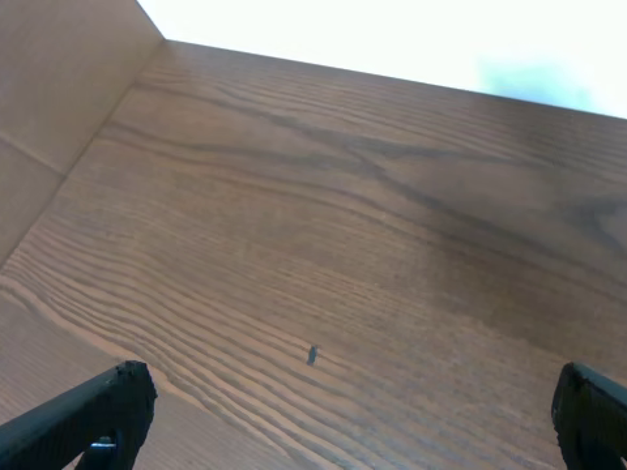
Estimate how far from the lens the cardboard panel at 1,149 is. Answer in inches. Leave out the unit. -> 17.3
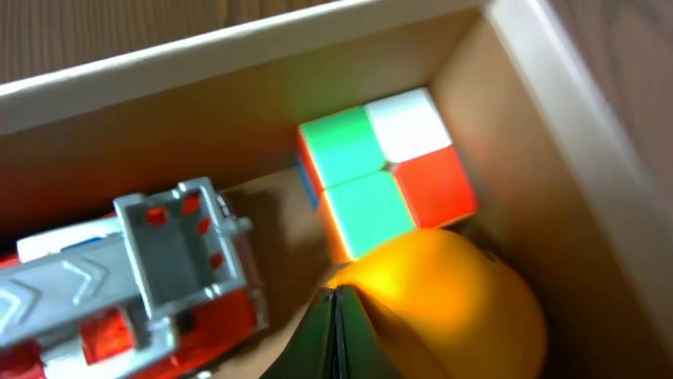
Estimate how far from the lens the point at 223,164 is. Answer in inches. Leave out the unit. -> 5.3
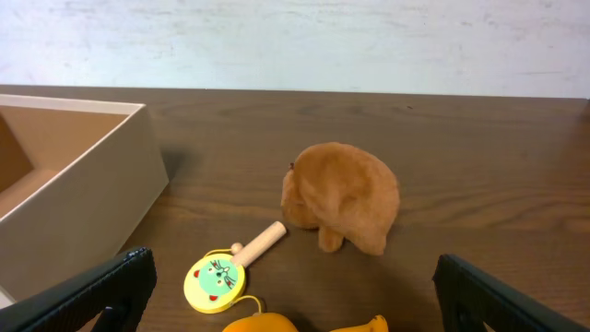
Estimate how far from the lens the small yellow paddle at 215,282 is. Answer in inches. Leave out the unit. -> 9.5
